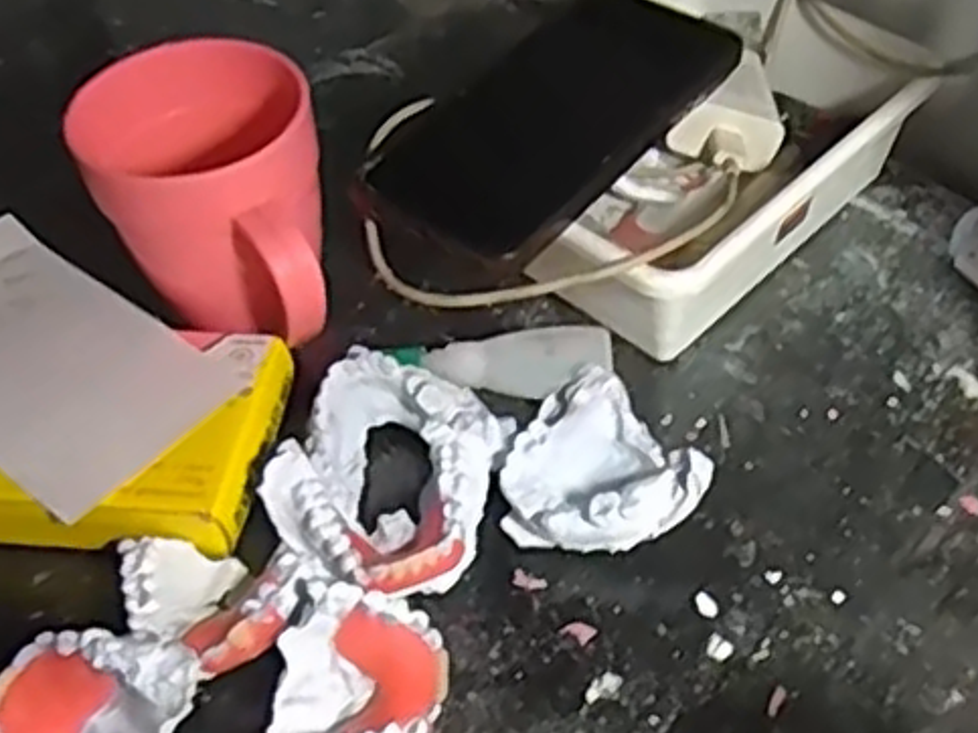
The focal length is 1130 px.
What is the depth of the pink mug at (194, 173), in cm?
42.3
